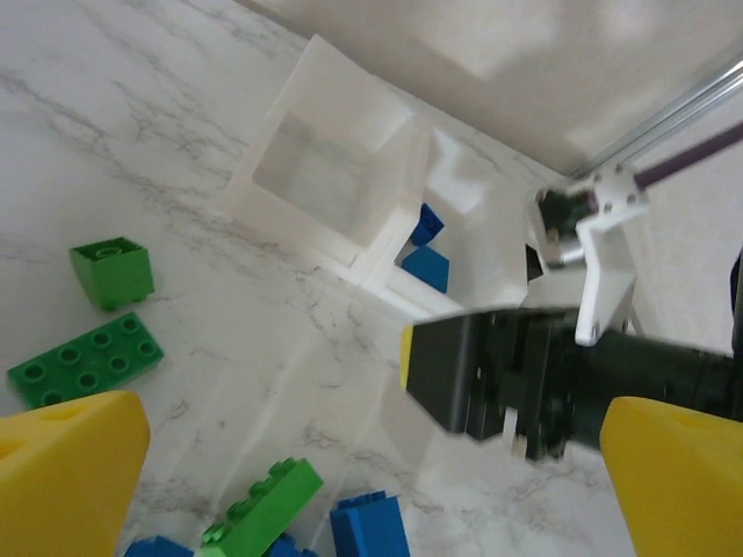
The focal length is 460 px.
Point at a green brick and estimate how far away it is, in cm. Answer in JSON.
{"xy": [257, 521], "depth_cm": 23.1}
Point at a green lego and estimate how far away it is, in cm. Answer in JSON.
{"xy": [99, 360], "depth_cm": 23.3}
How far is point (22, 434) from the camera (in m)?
0.07
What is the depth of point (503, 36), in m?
0.58
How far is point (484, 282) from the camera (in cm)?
41.8
